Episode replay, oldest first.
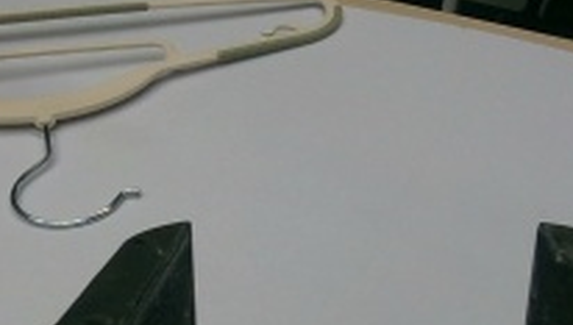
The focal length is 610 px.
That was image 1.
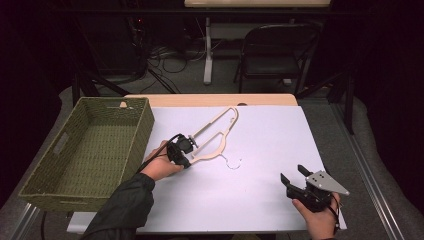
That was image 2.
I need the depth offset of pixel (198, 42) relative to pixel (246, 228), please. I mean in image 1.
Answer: roughly 15.0 cm
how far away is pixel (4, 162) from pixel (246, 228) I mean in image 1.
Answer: roughly 12.0 cm
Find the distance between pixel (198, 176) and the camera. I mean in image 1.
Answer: roughly 27.9 cm
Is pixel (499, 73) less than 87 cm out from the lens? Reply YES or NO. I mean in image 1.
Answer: YES
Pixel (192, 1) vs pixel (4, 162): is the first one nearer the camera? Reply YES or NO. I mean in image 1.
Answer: NO
